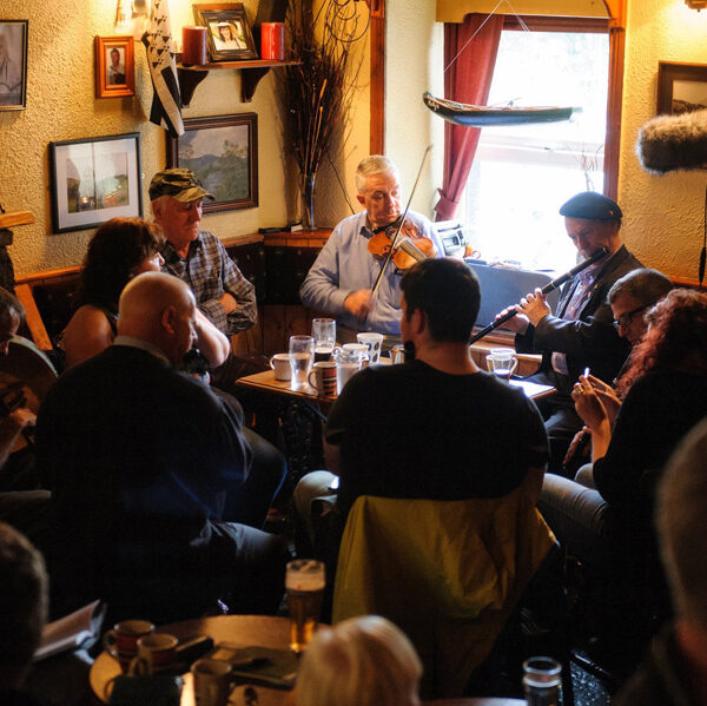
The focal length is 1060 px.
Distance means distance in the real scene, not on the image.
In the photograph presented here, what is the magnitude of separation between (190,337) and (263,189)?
2904 millimetres

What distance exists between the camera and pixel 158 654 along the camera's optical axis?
1.82 m

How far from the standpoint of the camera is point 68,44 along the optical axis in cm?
433

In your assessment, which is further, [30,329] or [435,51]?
[435,51]

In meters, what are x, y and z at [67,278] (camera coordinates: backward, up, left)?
(-4.36, 0.31, 1.18)

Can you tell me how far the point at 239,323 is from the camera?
4555 millimetres

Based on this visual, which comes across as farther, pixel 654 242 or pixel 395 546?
pixel 654 242

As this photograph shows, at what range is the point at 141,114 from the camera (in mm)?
4707

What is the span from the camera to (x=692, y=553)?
3.46 feet

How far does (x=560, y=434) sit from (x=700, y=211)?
3.95 feet

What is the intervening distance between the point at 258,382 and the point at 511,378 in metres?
0.94

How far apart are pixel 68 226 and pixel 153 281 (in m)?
1.97

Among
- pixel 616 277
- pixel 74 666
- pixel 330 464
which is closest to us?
pixel 74 666

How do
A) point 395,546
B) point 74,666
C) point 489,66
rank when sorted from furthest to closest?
point 489,66 → point 395,546 → point 74,666

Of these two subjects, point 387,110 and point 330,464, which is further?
point 387,110

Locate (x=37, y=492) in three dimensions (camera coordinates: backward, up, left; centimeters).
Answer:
(-310, -41, 93)

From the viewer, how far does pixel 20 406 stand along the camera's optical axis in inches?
119

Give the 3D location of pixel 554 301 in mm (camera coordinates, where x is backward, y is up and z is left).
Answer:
(-4758, 233, -905)

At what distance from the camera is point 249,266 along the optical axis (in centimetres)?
533

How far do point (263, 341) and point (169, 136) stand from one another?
1233 mm

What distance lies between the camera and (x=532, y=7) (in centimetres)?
490

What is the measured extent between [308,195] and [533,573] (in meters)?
3.37

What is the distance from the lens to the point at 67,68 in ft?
14.3
